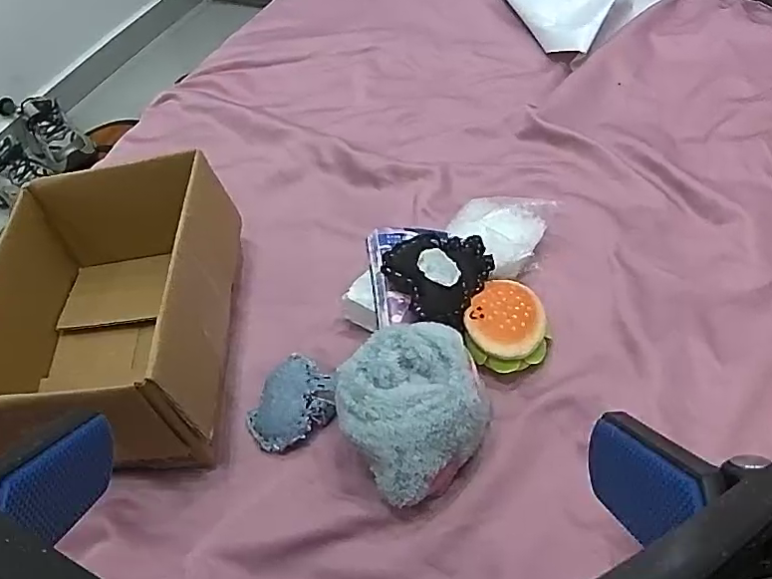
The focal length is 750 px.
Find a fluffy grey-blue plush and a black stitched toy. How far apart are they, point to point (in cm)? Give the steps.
Fluffy grey-blue plush: pixel (413, 409), depth ≈ 36.0 cm
Black stitched toy: pixel (435, 301), depth ≈ 42.4 cm
Gap across the image ≈ 5.1 cm
Depth gap = 42.4 − 36.0 = 6.4 cm
Distance = √(gap across the image² + depth gap²) = √(5.1² + 6.4²) = 8.2 cm
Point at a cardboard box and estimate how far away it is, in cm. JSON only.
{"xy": [104, 301], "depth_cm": 54.7}
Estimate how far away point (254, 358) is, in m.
0.483
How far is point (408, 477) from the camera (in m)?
0.357
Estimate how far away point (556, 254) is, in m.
0.477
